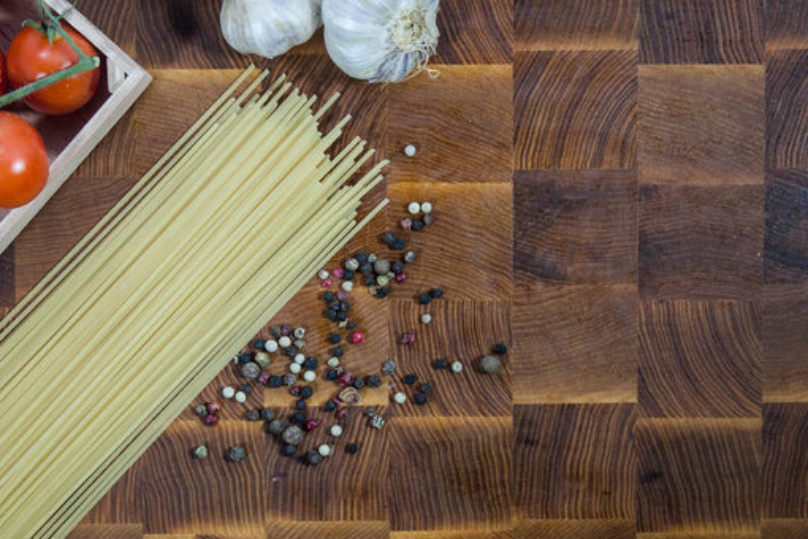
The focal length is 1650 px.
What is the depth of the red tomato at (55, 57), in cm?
70.0
